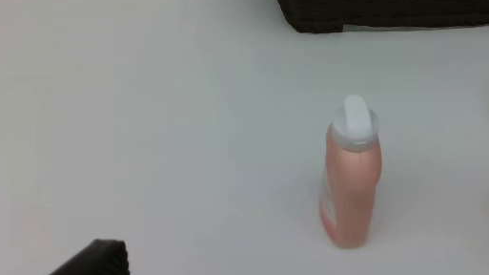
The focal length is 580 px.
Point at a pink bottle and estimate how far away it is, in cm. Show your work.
Pixel: (352, 172)
Edge pixels: (325, 169), (379, 174)
Apparent size = √((379 - 325)² + (174 - 169)²) = 54 px
Physical size ≈ 3.4 cm
Distance from the camera = focal length · physical size / apparent size = 580 · 3.4 / 54 = 36.5 cm
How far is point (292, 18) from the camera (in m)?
0.524
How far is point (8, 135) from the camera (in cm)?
45.5
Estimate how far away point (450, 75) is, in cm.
51.0
